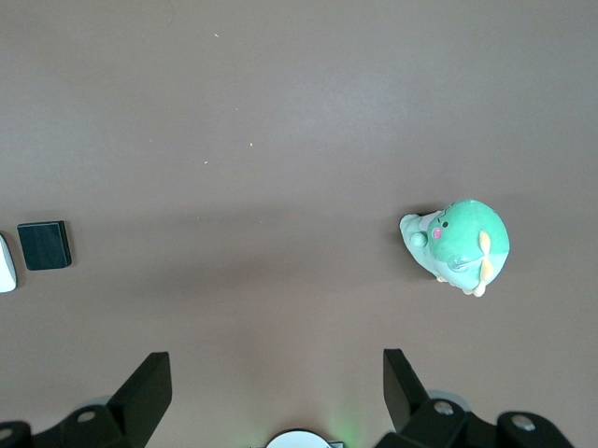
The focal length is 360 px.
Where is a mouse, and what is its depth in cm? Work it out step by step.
Position in the image: (7, 268)
Edges: (8, 246), (8, 291)
Size in the image = 291 - 246 = 45 px
Real size ~ 8.2 cm
Depth = focal length * real size / size in the image = 360 * 8.2 / 45 = 65.6 cm
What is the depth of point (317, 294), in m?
0.663
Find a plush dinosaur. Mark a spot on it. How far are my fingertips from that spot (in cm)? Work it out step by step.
Where the fingertips would meet: pixel (277, 357), depth ~ 16.4 cm
Plush dinosaur: pixel (460, 242), depth ~ 47.1 cm
Ahead = object depth - fingertip depth = 47.1 - 16.4 = 30.7 cm
Right of the fingertips ~ 21.9 cm
Down from the fingertips ~ -3.8 cm
Straight-line distance = sqrt(ahead**2 + right**2 + down**2) = sqrt(30.7**2 + 21.9**2 + (-3.8)**2) = 37.9 cm
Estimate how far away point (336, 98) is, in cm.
59.1
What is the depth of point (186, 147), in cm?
60.8
